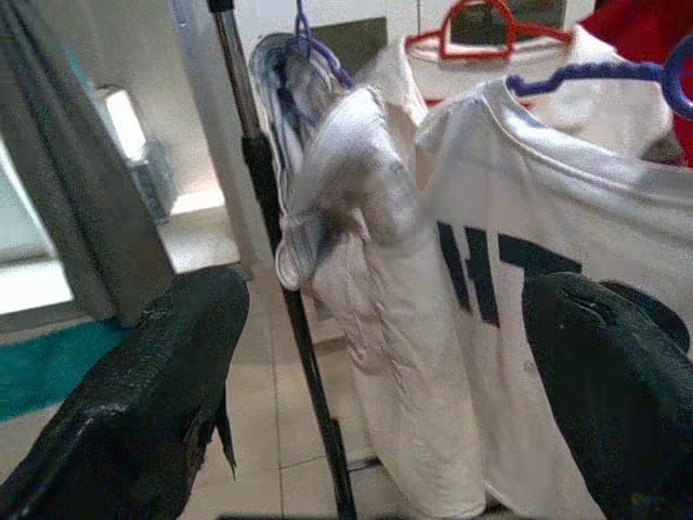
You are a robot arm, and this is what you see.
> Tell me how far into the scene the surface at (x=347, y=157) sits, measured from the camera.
344 mm, roughly.
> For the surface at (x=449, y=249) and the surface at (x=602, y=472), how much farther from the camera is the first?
Roughly 315 mm farther from the camera.
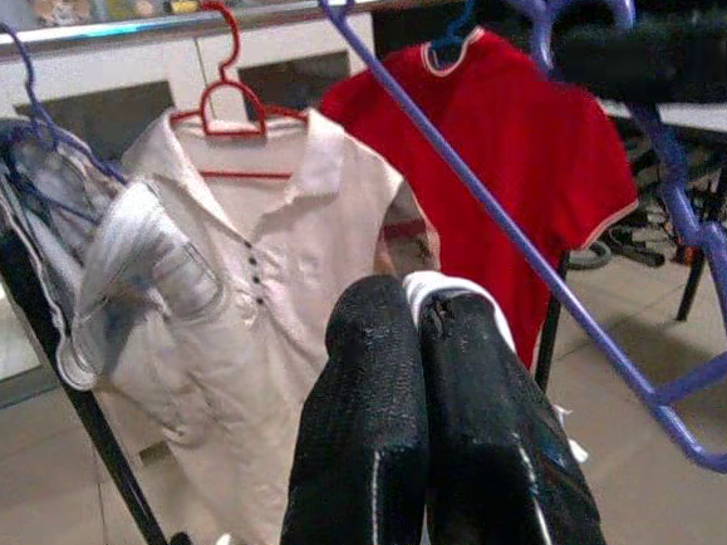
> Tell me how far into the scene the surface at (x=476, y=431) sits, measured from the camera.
61 mm, roughly.
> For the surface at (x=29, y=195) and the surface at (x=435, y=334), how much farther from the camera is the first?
Roughly 441 mm farther from the camera.
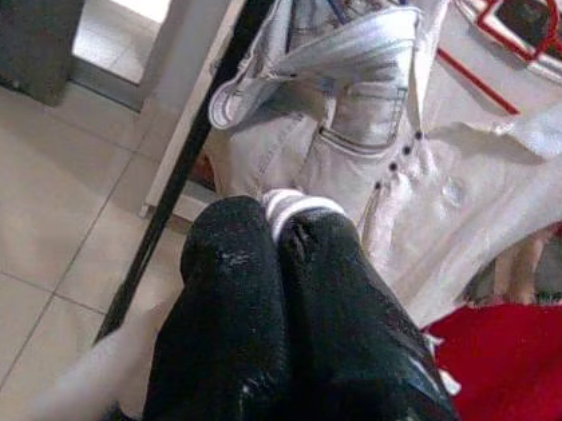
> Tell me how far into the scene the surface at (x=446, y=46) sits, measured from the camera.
588 mm, roughly.
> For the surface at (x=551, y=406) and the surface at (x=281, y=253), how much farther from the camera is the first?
Roughly 641 mm farther from the camera.
